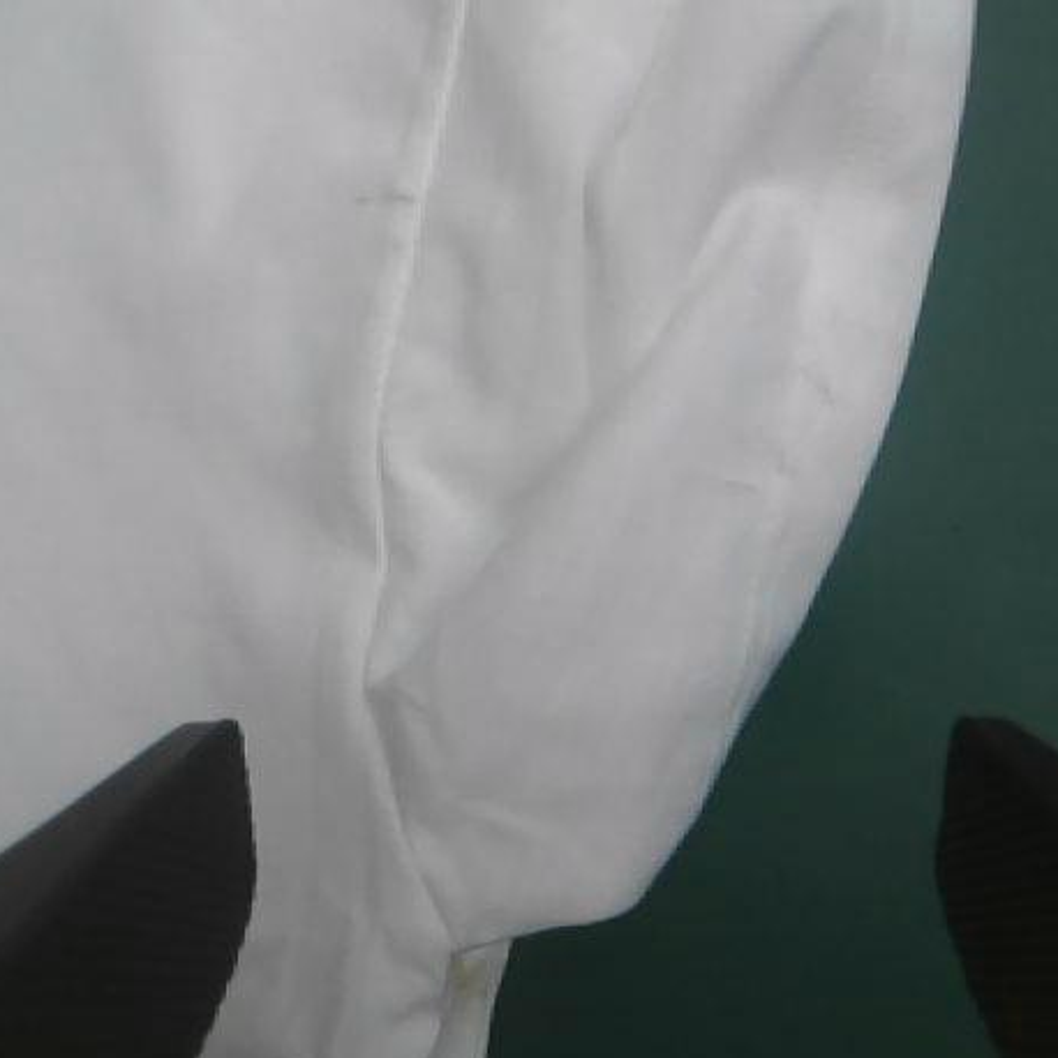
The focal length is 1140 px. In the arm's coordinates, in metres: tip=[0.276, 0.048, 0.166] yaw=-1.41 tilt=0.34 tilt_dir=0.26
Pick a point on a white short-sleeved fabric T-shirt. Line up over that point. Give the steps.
White short-sleeved fabric T-shirt: pixel (384, 382)
Where the gripper would land: (597, 661)
Gap right in the picture ≈ -0.040 m
Gap up in the picture ≈ 0.052 m
Picture right, in the arm's axes = (cos(yaw), sin(yaw)) = (cos(-1.41), sin(-1.41)) = (0.160, -0.987)
Picture up, in the arm's axes = (-sin(yaw), cos(yaw)) = (0.987, 0.160)
Move = gap right · picture right + gap up · picture up = -0.040 · (0.160, -0.987) + 0.052 · (0.987, 0.160) = (0.045, 0.048) m
Goal = tip + move = (0.276, 0.048) + (0.045, 0.048) = (0.321, 0.096) m
Length of the move = √(0.045² + 0.048²) = 0.066 m
Lined up before the move (within 0.02 m)? 0.066 ≥ 0.02, so no
